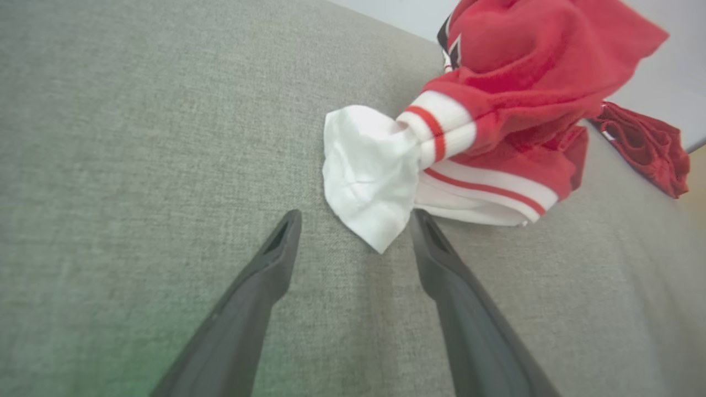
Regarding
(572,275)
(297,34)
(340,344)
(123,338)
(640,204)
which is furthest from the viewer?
(640,204)

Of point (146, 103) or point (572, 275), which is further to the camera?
point (572, 275)

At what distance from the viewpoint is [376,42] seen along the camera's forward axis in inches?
9.21

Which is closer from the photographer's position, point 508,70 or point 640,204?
point 508,70

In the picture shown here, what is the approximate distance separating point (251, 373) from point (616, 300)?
23.2 cm

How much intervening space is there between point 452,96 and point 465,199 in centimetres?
5.6

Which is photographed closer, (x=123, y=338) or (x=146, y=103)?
(x=123, y=338)

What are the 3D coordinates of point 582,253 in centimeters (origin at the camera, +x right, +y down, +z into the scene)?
(16.1, 3.1, 18.0)

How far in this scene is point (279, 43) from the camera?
172 millimetres

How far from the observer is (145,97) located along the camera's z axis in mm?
113

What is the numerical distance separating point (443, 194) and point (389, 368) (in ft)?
0.27

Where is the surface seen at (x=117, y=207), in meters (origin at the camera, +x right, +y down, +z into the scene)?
(-0.082, -0.001, 0.089)

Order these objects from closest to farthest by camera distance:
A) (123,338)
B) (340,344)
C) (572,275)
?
1. (123,338)
2. (340,344)
3. (572,275)

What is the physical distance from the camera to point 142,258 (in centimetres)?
8.5

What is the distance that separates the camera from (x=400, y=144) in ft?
0.32

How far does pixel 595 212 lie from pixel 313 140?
24.3 centimetres

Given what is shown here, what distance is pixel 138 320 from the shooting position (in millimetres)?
77

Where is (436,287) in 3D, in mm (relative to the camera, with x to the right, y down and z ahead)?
(26, 25, 83)

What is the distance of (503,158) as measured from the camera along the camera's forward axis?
0.12m

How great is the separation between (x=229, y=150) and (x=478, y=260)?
0.437ft

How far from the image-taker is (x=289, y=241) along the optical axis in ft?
0.29

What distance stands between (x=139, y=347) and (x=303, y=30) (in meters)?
0.21

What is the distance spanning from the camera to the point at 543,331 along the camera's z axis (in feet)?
0.45
